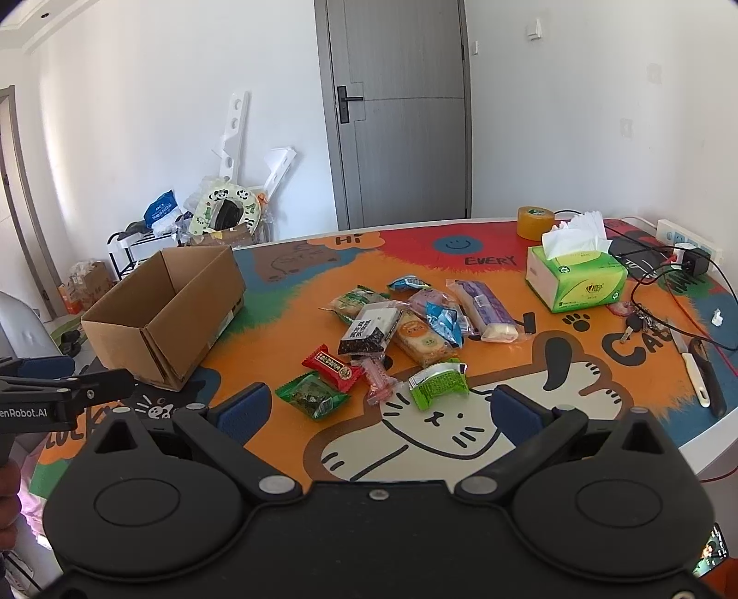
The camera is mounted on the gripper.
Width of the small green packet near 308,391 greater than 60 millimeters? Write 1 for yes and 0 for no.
0
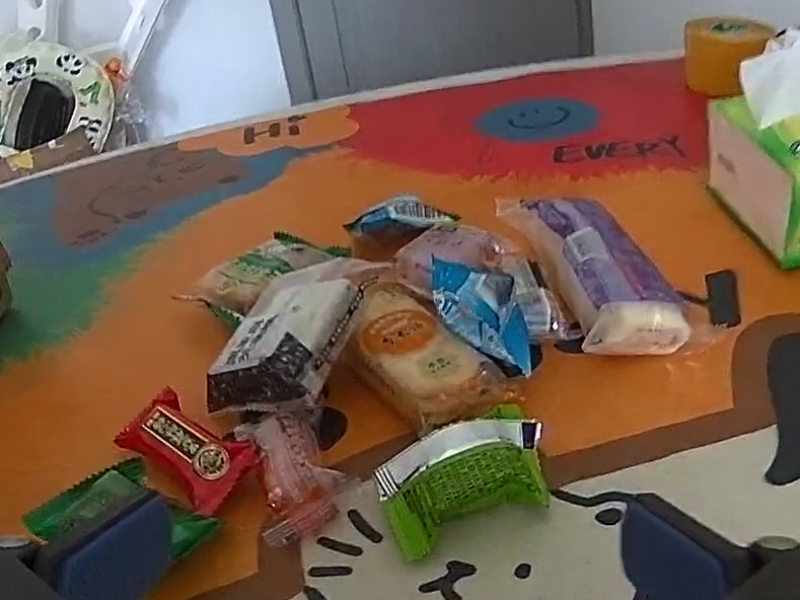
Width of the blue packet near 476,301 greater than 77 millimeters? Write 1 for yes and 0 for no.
0
